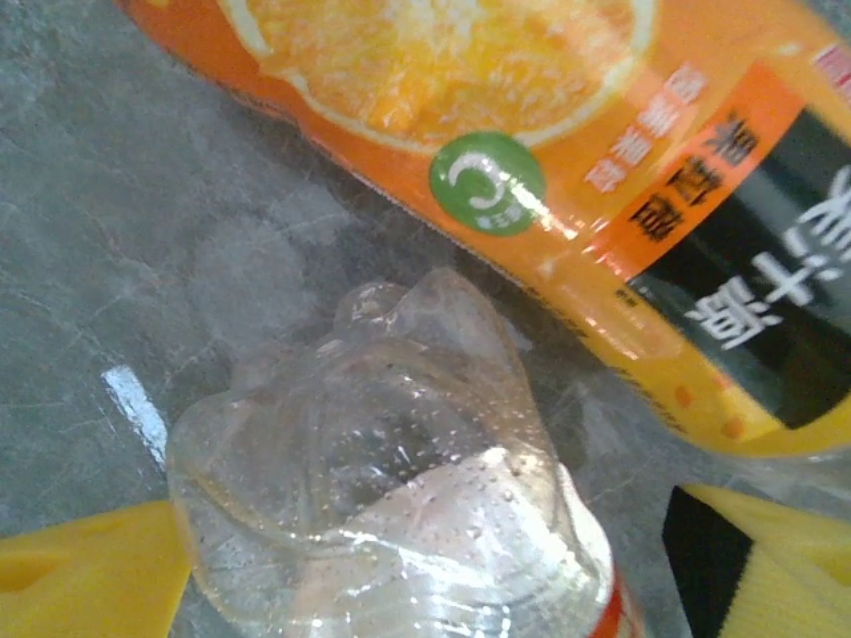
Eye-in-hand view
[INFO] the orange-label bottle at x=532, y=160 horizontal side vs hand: Right
